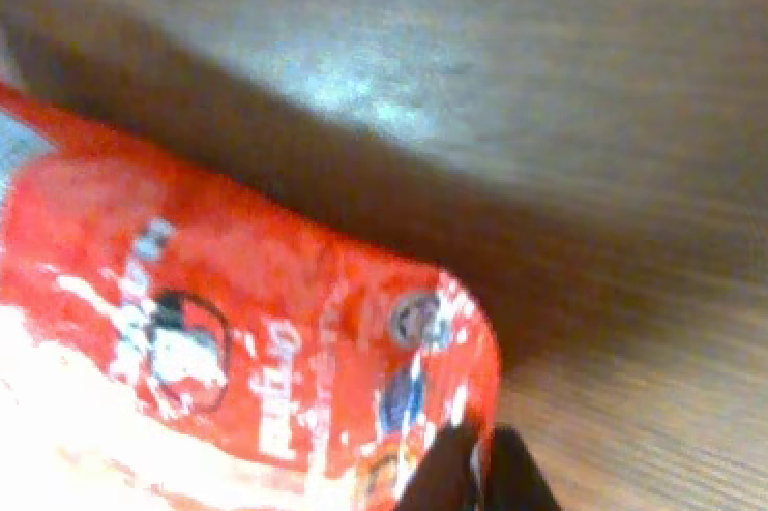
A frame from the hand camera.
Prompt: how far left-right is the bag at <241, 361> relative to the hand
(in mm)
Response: Probably 35 mm left.

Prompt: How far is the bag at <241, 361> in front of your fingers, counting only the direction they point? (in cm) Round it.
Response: Still 1 cm.

